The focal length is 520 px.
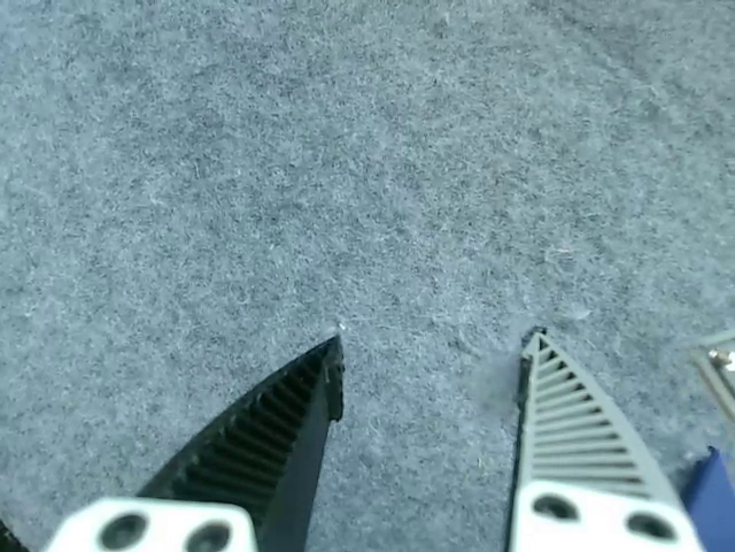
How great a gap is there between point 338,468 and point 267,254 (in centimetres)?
8.8

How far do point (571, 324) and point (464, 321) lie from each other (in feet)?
0.131

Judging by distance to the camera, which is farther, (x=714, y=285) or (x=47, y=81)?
(x=47, y=81)

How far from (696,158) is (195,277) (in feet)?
0.668

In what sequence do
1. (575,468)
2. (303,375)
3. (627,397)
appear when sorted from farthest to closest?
1. (627,397)
2. (303,375)
3. (575,468)

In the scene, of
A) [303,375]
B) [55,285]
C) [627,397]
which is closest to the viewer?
[303,375]

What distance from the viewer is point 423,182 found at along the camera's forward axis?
0.688ft

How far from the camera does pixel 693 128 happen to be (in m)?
0.203

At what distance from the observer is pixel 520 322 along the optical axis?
199 mm

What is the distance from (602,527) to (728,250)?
0.168m

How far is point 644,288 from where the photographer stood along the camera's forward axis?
0.197 metres

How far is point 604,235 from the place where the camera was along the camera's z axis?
0.659 ft

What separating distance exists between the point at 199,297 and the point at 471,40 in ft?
0.505

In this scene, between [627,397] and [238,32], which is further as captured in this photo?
[238,32]

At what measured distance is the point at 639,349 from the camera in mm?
195

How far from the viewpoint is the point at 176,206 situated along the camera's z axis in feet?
0.714

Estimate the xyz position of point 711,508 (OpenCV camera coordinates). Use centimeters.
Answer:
(11.8, 8.0, 17.7)

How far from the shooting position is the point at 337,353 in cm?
13.2

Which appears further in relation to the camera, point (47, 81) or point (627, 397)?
point (47, 81)

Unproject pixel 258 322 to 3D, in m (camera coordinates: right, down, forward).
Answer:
(-0.043, 0.019, 0.209)

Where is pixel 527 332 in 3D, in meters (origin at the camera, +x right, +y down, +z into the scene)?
(0.061, 0.022, 0.198)

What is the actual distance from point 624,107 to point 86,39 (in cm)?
23.0

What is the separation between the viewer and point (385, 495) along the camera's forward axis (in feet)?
0.640
